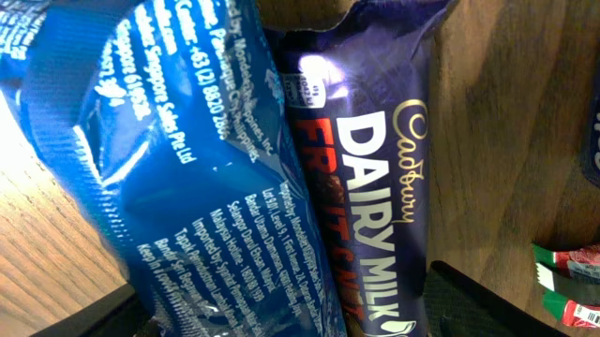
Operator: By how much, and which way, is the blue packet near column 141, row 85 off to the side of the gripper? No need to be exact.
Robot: 2 centimeters to the left.
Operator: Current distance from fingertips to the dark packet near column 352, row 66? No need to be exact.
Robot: 7 centimeters.
